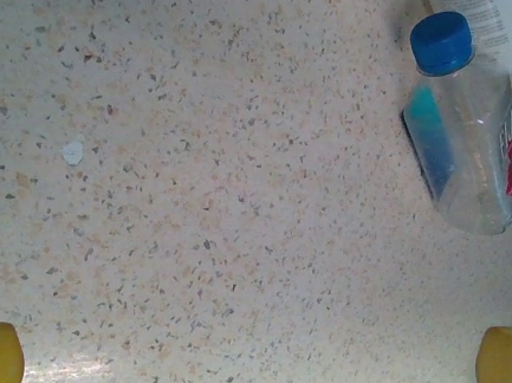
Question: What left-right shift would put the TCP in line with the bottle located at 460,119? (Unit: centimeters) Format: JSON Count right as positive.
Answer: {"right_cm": 12.3}

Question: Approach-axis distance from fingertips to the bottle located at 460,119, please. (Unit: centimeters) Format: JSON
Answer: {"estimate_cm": 18.8}

